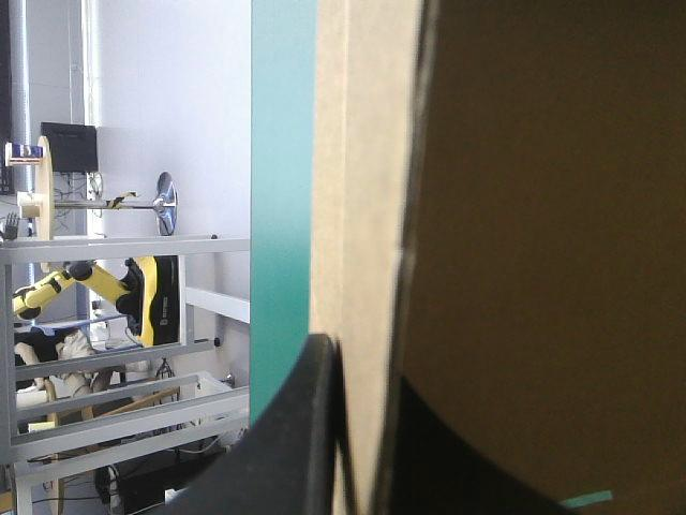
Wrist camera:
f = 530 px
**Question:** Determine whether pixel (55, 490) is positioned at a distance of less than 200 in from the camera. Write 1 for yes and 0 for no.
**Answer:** 1

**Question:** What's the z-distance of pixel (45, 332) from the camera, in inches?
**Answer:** 157.8 in.

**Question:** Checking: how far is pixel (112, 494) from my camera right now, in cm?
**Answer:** 279.5 cm.

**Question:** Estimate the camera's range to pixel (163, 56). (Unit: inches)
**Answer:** 154.5 in.

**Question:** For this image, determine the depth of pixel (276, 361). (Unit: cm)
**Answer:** 54.9 cm.

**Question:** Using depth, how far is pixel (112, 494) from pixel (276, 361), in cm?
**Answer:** 279.8 cm.

